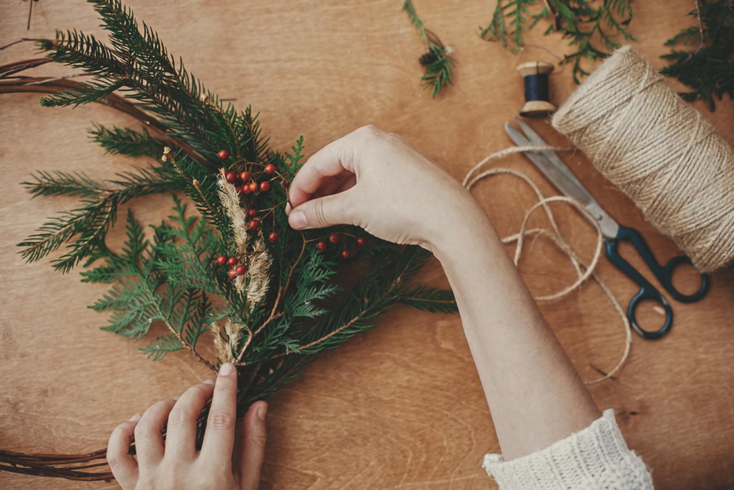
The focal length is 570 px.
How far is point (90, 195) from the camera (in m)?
0.433
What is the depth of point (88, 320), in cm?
43.3
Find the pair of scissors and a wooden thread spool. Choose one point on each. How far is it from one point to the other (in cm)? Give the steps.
Pair of scissors: at (610, 234), depth ≈ 46.1 cm
Wooden thread spool: at (535, 89), depth ≈ 45.1 cm
Offset across the image ≈ 13.1 cm
Depth offset = 46.1 - 45.1 = 1.0 cm
Distance = √(offset across the image² + depth offset²) = √(13.1² + 1.0²) = 13.1 cm
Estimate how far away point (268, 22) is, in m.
0.455
